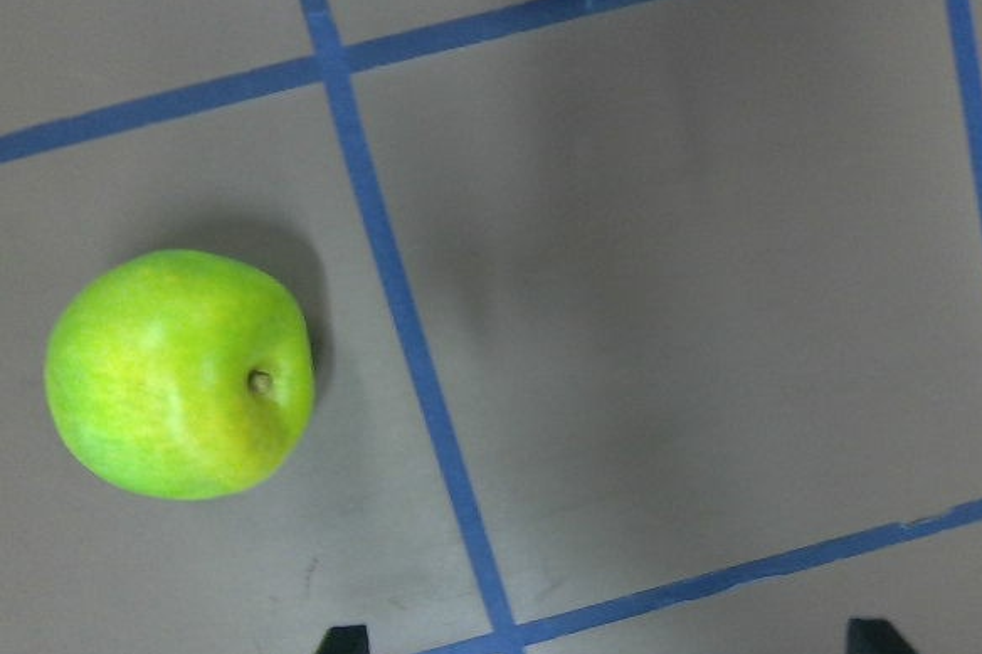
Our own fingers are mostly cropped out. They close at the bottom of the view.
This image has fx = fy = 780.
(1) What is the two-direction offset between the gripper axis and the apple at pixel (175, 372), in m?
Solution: Left: 0.124 meters; up: 0.045 meters.
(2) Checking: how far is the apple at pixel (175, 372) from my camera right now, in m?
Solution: 0.236 meters.
